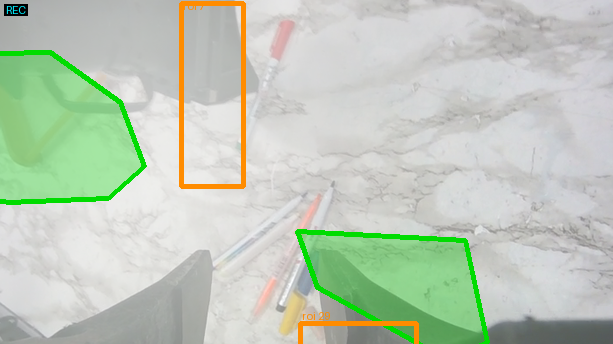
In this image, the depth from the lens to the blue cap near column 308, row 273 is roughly 35.2 cm.
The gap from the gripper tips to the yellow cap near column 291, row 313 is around 22.2 cm.
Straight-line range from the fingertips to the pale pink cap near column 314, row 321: 21.8 cm.
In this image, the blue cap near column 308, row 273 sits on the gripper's right.
